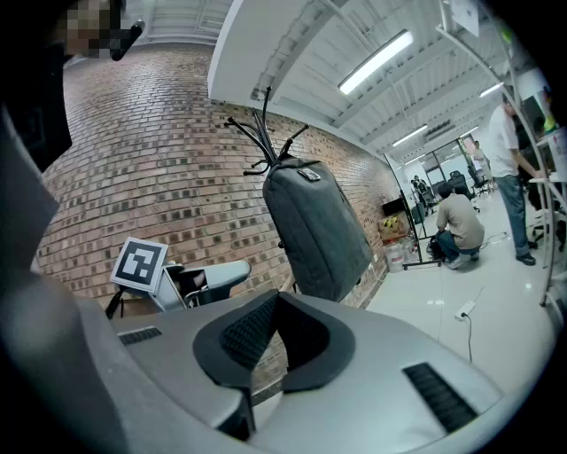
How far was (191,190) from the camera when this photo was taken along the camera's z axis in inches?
27.47

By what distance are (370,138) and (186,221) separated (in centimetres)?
401.3

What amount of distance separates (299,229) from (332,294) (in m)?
0.175

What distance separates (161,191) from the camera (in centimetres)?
60.3

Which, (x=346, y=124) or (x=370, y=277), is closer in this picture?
(x=370, y=277)

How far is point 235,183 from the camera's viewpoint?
2.786 feet

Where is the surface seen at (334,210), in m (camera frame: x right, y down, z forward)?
(0.139, -0.038, 0.330)

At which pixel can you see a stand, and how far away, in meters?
[263, 133], 0.530 meters

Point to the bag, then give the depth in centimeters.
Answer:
[314,225], 30.3 centimeters

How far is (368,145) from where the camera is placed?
2.901 meters

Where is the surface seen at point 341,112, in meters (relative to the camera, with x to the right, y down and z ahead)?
(1.126, -2.102, 1.912)

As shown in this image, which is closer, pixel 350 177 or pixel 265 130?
pixel 265 130

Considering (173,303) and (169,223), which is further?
(169,223)

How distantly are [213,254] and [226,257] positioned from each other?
0.072 m

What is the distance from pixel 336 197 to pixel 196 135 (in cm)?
106.4

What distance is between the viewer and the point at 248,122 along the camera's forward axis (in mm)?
1050

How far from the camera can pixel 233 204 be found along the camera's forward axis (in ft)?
2.662

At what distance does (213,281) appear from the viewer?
165 millimetres

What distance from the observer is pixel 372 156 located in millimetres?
2851
